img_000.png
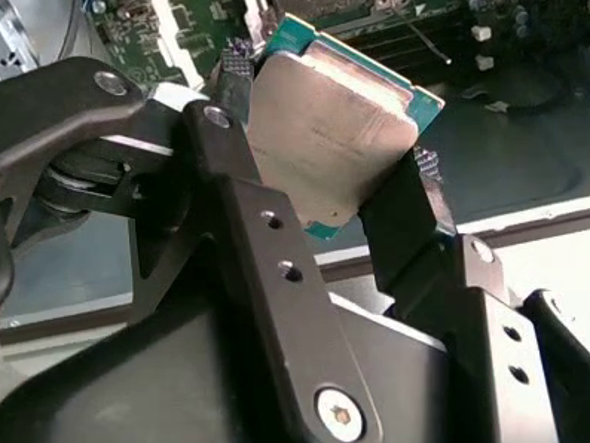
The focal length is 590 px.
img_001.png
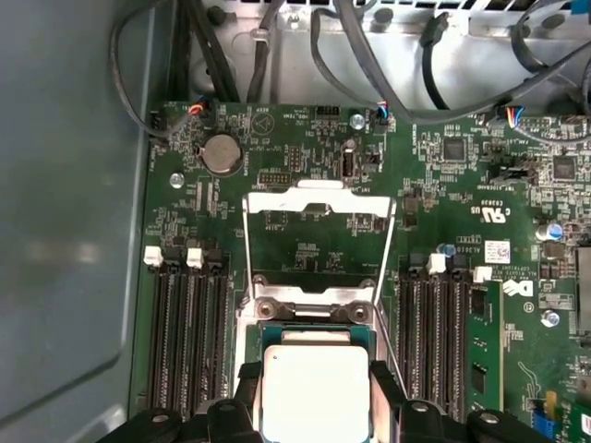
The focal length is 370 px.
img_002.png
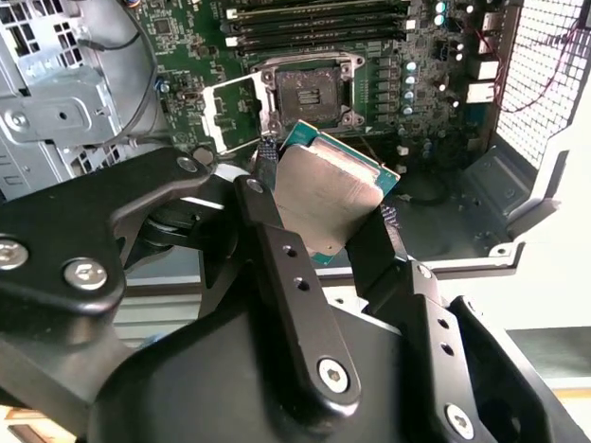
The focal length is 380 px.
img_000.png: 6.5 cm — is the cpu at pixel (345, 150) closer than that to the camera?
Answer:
No.
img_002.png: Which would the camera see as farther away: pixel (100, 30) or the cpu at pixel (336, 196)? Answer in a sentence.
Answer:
The farther one is pixel (100, 30).
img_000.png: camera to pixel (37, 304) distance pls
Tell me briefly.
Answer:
Estimated at 31.7 cm.
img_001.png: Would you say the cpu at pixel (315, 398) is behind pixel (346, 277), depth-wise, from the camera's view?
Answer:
No.
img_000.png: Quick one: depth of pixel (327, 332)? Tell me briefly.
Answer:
7.4 cm.
